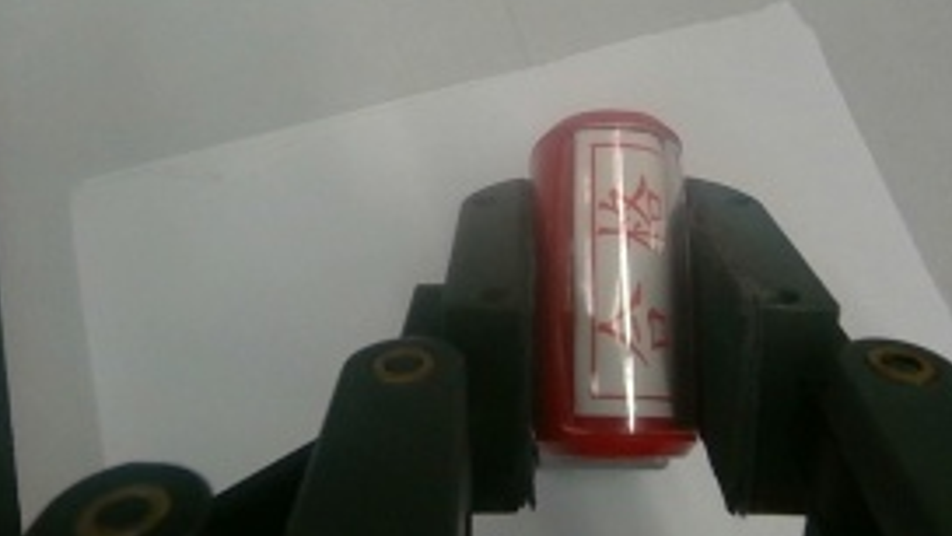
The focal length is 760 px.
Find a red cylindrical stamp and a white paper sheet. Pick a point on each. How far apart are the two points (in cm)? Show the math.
Red cylindrical stamp: at (607, 176), depth ≈ 9.5 cm
White paper sheet: at (257, 246), depth ≈ 14.2 cm
Difference in the image plane ≈ 6.2 cm
Depth difference = 14.2 − 9.5 = 4.7 cm
Straight-line distance = √(difference in the image plane² + depth difference²) = √(6.2² + 4.7²) = 7.8 cm
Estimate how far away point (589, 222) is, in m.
0.093
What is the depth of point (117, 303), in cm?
13.8
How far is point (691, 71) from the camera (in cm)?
15.3
